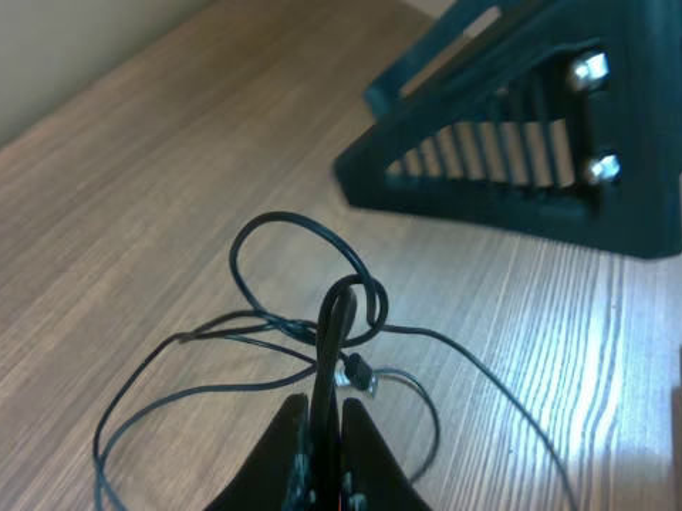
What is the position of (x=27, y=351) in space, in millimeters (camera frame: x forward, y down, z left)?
(344, 74, 241)

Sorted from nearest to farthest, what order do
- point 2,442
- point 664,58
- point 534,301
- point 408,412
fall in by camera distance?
1. point 664,58
2. point 2,442
3. point 408,412
4. point 534,301

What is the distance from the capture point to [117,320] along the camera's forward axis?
375mm

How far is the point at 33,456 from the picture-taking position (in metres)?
0.311

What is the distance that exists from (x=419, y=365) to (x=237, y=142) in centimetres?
30.8

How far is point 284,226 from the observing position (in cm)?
47.1

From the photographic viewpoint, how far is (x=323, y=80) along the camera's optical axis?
0.612 metres

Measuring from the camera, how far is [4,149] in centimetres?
42.8

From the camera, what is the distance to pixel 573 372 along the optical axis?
47.2 centimetres

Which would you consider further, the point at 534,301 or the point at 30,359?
the point at 534,301

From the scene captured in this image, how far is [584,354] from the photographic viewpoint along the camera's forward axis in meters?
0.489

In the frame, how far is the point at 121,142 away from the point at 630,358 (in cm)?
58.7

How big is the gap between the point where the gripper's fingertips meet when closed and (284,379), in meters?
0.304

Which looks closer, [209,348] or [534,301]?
[209,348]

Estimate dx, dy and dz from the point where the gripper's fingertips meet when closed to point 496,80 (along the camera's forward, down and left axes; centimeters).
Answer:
(0.6, -7.2, -3.8)

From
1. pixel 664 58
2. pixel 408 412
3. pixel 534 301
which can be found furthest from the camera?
pixel 534 301

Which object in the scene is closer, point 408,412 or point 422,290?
point 408,412

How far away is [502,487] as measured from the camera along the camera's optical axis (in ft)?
1.279

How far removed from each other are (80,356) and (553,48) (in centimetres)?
37.8

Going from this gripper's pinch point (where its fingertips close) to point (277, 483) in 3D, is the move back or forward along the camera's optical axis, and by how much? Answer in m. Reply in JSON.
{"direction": "back", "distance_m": 0.035}

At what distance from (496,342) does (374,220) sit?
0.178m

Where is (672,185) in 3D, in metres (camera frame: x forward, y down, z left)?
(0.099, -0.015, -0.070)

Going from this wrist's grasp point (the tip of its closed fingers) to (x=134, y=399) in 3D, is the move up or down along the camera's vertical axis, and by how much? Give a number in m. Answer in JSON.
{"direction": "down", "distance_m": 0.077}

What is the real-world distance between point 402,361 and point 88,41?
470 millimetres

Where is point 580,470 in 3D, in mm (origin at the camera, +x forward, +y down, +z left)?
(417, 194, -216)

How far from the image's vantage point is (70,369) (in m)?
0.345
